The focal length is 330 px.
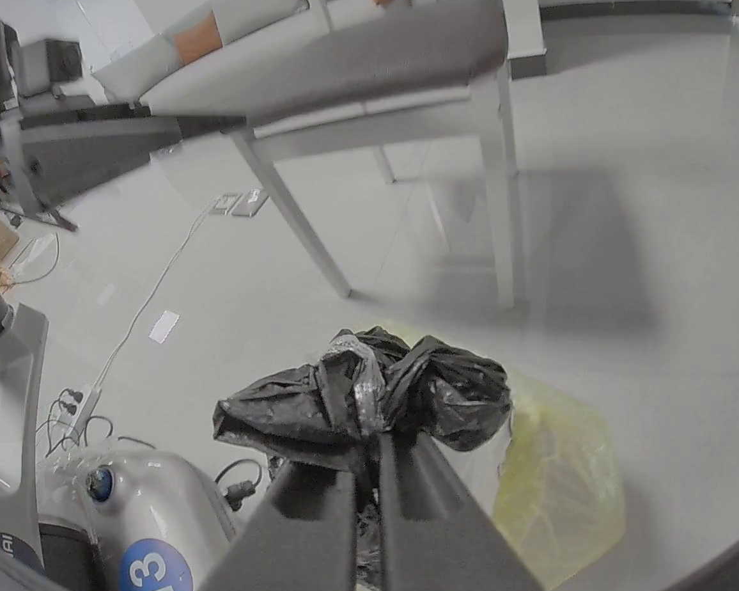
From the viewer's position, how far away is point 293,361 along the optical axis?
68.5cm

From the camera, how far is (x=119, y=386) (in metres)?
0.798

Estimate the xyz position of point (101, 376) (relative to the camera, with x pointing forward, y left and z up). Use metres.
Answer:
(0.846, 0.799, -0.283)

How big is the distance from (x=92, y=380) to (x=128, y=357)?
0.576 ft

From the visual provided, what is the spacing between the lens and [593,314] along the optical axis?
50.2 cm

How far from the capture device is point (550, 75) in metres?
0.937

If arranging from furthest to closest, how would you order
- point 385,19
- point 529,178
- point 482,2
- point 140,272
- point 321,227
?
point 140,272 → point 321,227 → point 529,178 → point 385,19 → point 482,2

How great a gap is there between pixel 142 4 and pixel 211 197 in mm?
2398

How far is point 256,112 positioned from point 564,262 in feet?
1.902

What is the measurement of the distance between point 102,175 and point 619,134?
102.7 centimetres

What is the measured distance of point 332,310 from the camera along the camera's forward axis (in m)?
0.711

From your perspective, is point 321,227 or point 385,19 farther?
point 321,227

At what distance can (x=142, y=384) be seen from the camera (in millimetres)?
773

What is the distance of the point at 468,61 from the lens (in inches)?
9.12

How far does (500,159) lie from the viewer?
32.3 cm

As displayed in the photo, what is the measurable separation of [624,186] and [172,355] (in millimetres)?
1161

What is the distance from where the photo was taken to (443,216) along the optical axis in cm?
74.8

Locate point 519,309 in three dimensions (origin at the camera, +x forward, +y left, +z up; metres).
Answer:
(0.561, -0.261, -0.032)

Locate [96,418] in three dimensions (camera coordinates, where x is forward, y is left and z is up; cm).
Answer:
(76.0, 74.8, -38.2)

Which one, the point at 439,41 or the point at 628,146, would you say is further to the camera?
the point at 628,146

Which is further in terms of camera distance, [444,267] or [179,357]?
[179,357]

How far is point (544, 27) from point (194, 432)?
2.113 m

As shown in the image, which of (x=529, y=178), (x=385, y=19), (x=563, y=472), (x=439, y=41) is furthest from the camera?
(x=529, y=178)
